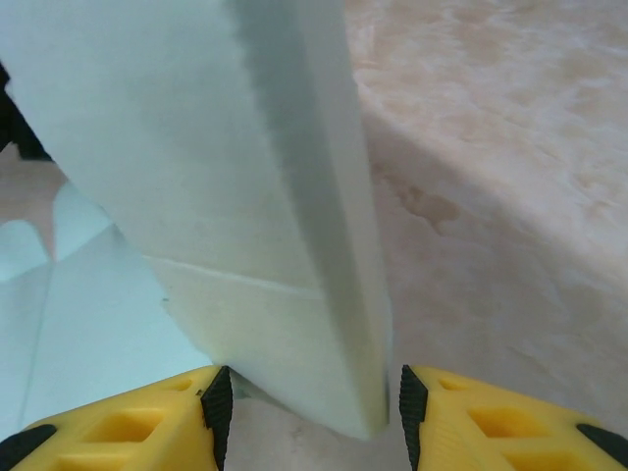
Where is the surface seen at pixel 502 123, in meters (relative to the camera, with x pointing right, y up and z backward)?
(0.152, 0.094, -0.310)

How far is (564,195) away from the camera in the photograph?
0.859 ft

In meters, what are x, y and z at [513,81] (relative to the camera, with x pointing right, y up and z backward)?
(0.177, 0.140, -0.339)

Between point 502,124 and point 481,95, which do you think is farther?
point 481,95

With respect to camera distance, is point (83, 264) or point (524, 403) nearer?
point (524, 403)

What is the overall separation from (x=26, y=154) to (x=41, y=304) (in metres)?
0.109

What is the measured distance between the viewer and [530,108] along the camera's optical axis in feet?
1.037

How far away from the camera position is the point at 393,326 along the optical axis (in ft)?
0.726

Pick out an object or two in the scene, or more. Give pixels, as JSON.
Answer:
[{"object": "thick pale wall", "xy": [295, 245]}]

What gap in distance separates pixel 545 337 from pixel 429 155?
0.499 feet

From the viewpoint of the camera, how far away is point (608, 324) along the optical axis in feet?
0.686

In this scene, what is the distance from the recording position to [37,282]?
249mm

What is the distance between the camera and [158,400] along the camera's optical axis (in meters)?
0.072

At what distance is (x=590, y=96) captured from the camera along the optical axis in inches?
12.47

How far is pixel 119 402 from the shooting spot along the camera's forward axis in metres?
0.071

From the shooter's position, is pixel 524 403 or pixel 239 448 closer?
pixel 524 403

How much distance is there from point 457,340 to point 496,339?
0.021 meters
